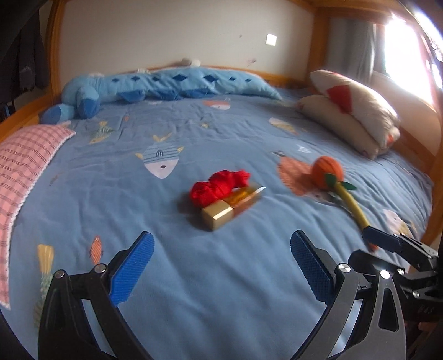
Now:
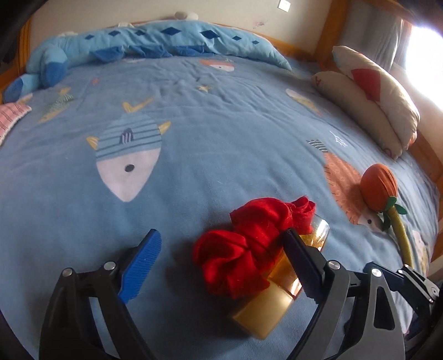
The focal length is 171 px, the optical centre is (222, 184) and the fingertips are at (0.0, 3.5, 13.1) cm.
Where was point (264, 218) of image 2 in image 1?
[220, 178]
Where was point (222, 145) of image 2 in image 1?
[212, 156]
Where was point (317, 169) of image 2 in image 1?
[270, 165]
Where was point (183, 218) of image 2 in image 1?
[188, 184]
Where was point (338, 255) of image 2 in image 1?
[275, 206]
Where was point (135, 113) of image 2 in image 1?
[162, 142]
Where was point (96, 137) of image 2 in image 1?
[141, 153]
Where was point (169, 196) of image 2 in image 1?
[183, 176]
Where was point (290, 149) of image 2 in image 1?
[253, 156]
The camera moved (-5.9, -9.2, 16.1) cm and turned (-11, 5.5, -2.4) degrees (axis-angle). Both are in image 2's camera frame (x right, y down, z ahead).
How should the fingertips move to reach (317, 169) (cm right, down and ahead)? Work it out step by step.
Same point in image 1: (270, 165)
Lens distortion: too large to triangulate
Depth by eye ≈ 22.5 cm
Right of the camera ≈ 14.1 cm
Down from the camera ≈ -2.3 cm
From the fingertips = (right, down, depth) − fingertips = (14.1, -2.3, 22.5) − (0.0, 3.5, 13.1) = (14.1, -5.8, 9.4) cm
Would closing now pinch that exact spot? no
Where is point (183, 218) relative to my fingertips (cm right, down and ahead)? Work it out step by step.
Same point in image 1: (188, 184)
Lens distortion: small
Corrected for the turn = (188, 184) rotated by (11, -5.5, 2.4) degrees = (170, 148)
Parallax in y = 148 − 218 = -70 px
Pixels from centre = 148 − 184 = -36 px
Depth = (focal length × move down − pixels from centre × move ahead) ÷ parallax = (171 × (-9.2) − (-36) × 16.1) ÷ (-70) = (-1573.2 − (-579.6)) ÷ (-70) = -993.6 ÷ (-70) = 14.2 cm
Right of the camera = (x − centre x) × depth ÷ focal length = (183 − 222) × 14.2 ÷ 171 = -3.2 cm
Down from the camera = (y − centre y) × depth ÷ focal length = (218 − 184) × 14.2 ÷ 171 = 2.8 cm
From the fingertips = (right, down, depth) − fingertips = (-3.2, 2.8, 14.2) − (0.0, 3.5, 13.1) = (-3.2, -0.7, 1.1) cm
Would closing now pinch that exact spot? maybe
